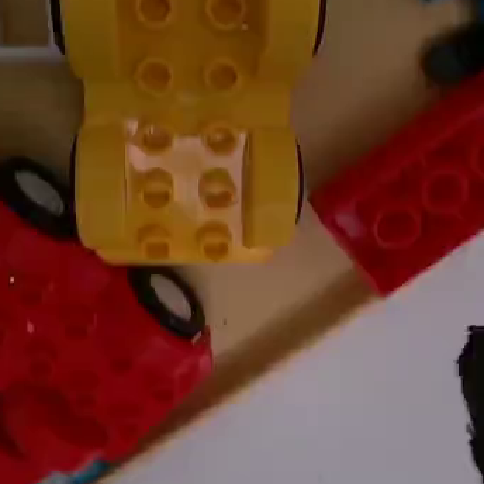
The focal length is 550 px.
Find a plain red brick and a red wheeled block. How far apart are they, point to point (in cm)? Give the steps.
Plain red brick: pixel (446, 182), depth: about 15.4 cm
Red wheeled block: pixel (37, 311), depth: about 14.7 cm
Gap in the image plane: about 11.8 cm
Depth gap = 15.4 - 14.7 = 0.7 cm
Total distance = sqrt(gap in the image plane^2 + depth gap^2) = sqrt(11.8^2 + 0.7^2) = 11.8 cm
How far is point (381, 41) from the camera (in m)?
0.16
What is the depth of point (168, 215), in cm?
13.8
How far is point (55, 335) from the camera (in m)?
0.15
